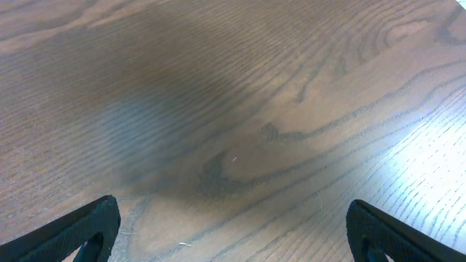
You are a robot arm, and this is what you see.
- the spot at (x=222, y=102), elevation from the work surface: 0.0 cm
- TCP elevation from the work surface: 11.9 cm
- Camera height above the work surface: 21.8 cm
